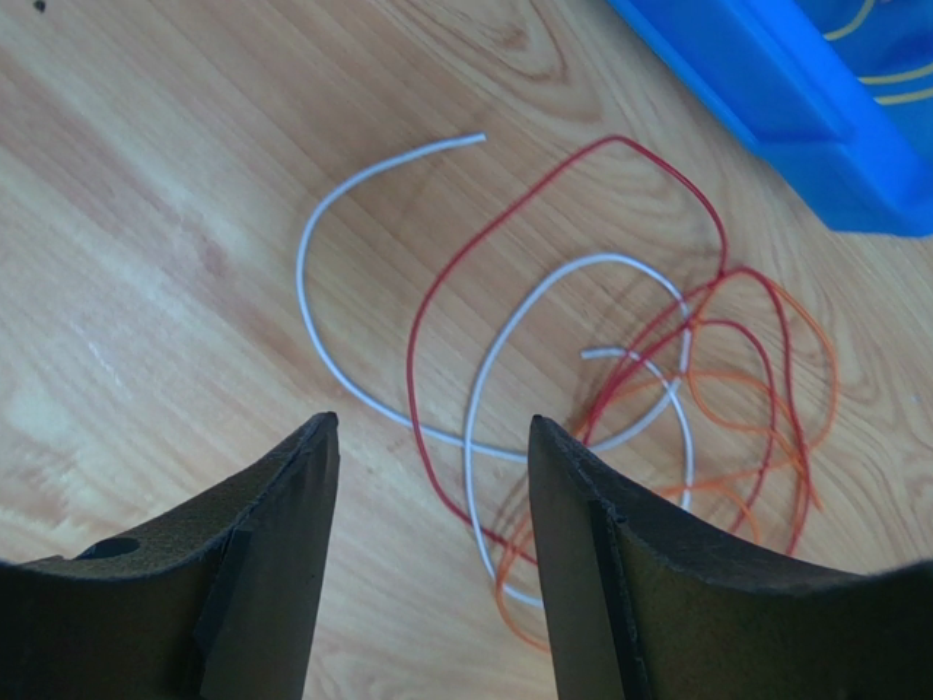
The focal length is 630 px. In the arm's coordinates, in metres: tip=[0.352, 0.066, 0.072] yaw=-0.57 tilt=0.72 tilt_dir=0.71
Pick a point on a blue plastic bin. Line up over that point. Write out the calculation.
Blue plastic bin: pixel (898, 168)
Where the gripper would land: (388, 374)
Error right in the picture ≈ 0.131 m
Error up in the picture ≈ 0.065 m
Picture right, in the arm's axes = (cos(yaw), sin(yaw)) = (cos(-0.57), sin(-0.57)) = (0.842, -0.540)
Picture up, in the arm's axes = (-sin(yaw), cos(yaw)) = (0.540, 0.842)
Move = error right × picture right + error up × picture up = 0.131 × (0.842, -0.540) + 0.065 × (0.540, 0.842) = (0.145, -0.016) m
New position = tip + move = (0.352, 0.066) + (0.145, -0.016) = (0.497, 0.050) m
Distance to move = √(0.145² + (-0.016)²) = 0.146 m
Lined up before the move (within 0.02 m)? 0.146 ≥ 0.02, so no
